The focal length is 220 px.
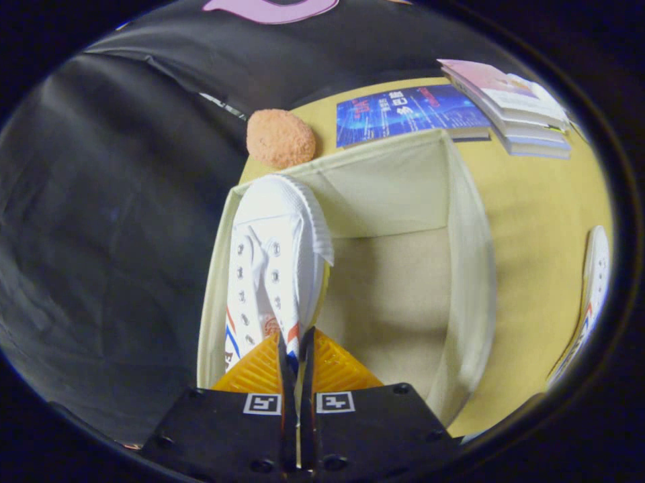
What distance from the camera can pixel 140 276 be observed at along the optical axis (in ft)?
1.363

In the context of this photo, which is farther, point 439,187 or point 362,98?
point 362,98

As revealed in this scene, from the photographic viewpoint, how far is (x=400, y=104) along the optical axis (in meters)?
0.301

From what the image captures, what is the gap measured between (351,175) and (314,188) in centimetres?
3.4

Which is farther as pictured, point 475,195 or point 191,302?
point 191,302

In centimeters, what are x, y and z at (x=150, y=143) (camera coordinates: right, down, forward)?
(-45.0, -31.6, 40.0)

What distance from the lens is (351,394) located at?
0.062 meters

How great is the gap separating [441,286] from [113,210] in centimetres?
66.1

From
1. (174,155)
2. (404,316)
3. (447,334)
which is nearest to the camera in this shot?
(447,334)

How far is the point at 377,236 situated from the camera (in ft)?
0.902

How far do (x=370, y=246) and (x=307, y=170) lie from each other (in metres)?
0.160

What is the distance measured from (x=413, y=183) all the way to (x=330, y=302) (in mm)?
204

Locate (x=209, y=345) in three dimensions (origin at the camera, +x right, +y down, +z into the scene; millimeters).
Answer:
(-89, 96, 141)

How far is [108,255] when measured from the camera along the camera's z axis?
34.0cm

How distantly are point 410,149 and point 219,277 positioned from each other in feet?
0.594

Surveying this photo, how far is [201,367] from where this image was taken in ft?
0.422

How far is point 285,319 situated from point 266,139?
36.5 cm

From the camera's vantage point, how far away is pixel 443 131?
0.101 m

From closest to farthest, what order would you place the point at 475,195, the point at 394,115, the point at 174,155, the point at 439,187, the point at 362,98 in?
the point at 475,195 → the point at 439,187 → the point at 394,115 → the point at 362,98 → the point at 174,155

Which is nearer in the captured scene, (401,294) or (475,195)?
(475,195)

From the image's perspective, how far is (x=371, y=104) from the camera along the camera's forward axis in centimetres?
33.7

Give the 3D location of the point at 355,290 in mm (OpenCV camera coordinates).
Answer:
(43, 71, 274)

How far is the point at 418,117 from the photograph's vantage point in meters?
0.274
